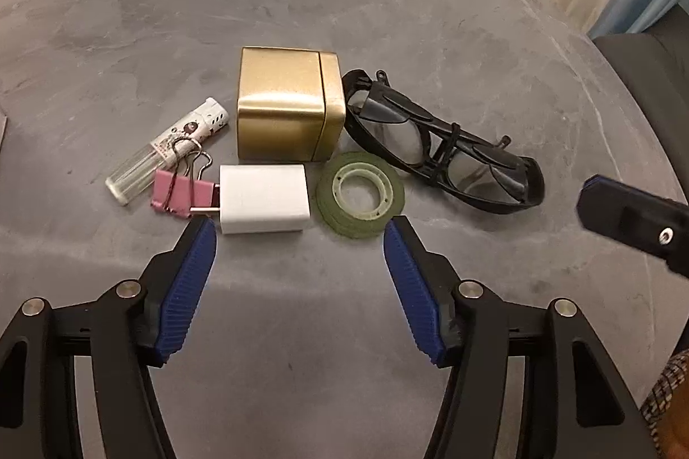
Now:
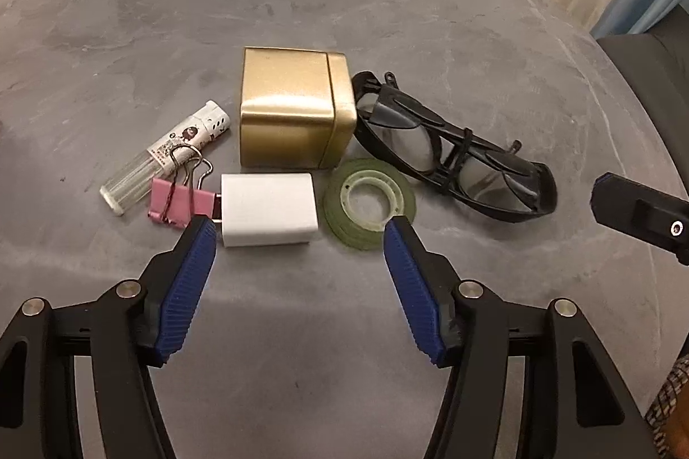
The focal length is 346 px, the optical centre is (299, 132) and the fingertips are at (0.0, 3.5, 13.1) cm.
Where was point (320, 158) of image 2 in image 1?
[312, 151]
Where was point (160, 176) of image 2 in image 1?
[163, 168]
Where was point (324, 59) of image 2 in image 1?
[316, 58]
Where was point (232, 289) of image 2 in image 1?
[229, 273]
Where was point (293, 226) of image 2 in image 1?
[287, 215]
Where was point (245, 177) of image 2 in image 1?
[242, 169]
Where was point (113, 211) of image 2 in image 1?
[118, 201]
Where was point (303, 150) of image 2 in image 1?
[296, 143]
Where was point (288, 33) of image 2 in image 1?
[287, 33]
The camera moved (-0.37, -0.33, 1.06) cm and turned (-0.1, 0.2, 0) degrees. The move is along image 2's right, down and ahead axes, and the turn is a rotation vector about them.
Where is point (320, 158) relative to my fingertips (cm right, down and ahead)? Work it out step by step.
In image 1: (312, 151)
Lens distortion: small
Without the rotation = (312, 151) rotated by (0.1, -0.2, 0) degrees = (311, 150)
Disparity in x = 311 - 320 = -9 px, too small to triangulate
Estimated depth: about 17.3 cm
Right of the camera = (x - centre x) * depth / focal length = (320 - 299) * 17.3 / 346 = 1.1 cm
Down from the camera = (y - centre y) * depth / focal length = (158 - 132) * 17.3 / 346 = 1.3 cm
Offset = (right, down, depth) - fingertips = (1.1, 1.3, 17.3) - (0.0, 3.5, 13.1) = (1.1, -2.2, 4.2) cm
Would the fingertips close on that exact spot? no
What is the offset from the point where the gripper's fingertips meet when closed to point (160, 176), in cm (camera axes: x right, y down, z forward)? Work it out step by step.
In image 1: (163, 168)
Lens distortion: small
Without the rotation = (163, 168) rotated by (0.1, -0.2, 0) degrees = (162, 167)
Disparity in y = 167 - 176 = -9 px, too small to triangulate
Estimated depth: about 16.4 cm
Right of the camera: about -7.0 cm
Down from the camera: about 2.2 cm
Offset = (right, down, depth) - fingertips = (-7.0, 2.2, 16.4) - (0.0, 3.5, 13.1) = (-7.0, -1.3, 3.3) cm
Would the fingertips close on that exact spot? no
